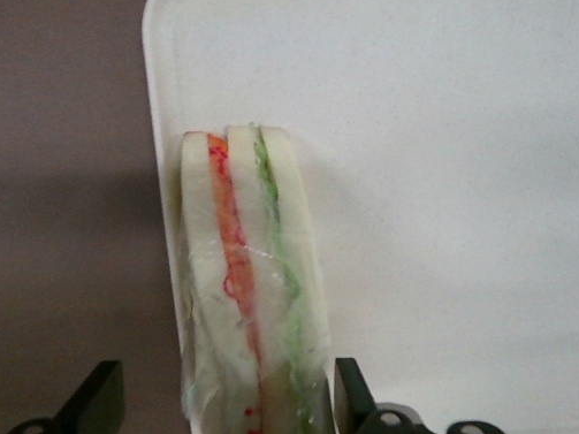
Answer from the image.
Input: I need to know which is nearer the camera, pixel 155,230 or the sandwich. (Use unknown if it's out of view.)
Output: The sandwich is closest.
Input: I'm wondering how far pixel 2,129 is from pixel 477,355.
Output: That's roughly 26.8cm.
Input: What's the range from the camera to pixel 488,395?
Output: I'd say 24.2cm.
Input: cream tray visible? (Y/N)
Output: Y
